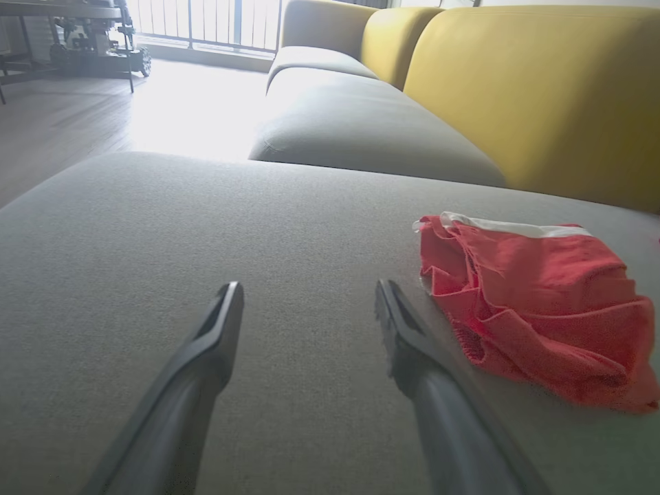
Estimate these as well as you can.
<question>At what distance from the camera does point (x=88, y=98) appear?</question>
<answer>167.0 cm</answer>
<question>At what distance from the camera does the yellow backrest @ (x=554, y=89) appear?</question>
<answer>67.6 cm</answer>
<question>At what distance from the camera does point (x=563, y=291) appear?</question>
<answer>24.2 cm</answer>
